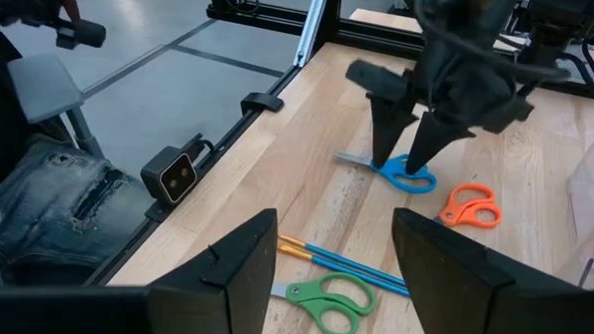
Prompt: I want to know how far point (548,89) is from the camera. In cm, please.
Response: Approximately 51 centimetres.

Prompt: i need the depth for point (394,124)
In cm, please.
Response: It's 31 centimetres away.

Prompt: depth from camera for point (333,41)
In cm, please.
Response: It's 62 centimetres away.

Prompt: How do point (348,145) and point (31,266) compare, which is closer to the camera?
Response: Point (348,145) is nearer.

Prompt: For this image, determine the depth of point (370,78). In cm, please.
Response: I'd estimate 28 centimetres.

Prompt: Checking: how far is point (376,4) from my camera right now? In cm, please.
Response: 272 centimetres, roughly.

